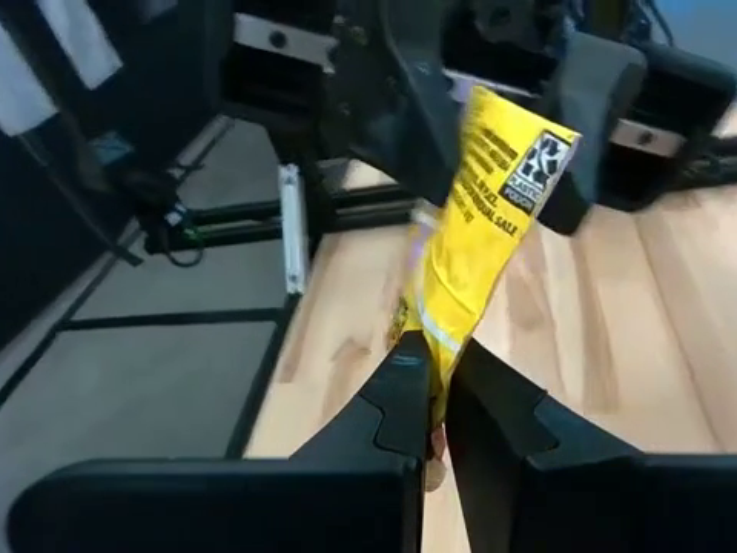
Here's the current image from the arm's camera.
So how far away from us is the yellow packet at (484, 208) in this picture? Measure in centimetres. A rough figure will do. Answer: 9
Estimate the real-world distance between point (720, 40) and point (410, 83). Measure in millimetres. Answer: 3303
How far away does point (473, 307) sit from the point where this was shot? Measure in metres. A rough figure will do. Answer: 0.09
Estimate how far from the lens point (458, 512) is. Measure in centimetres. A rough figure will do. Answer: 35
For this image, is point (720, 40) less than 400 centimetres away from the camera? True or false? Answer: True.
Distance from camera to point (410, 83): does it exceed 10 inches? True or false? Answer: False.
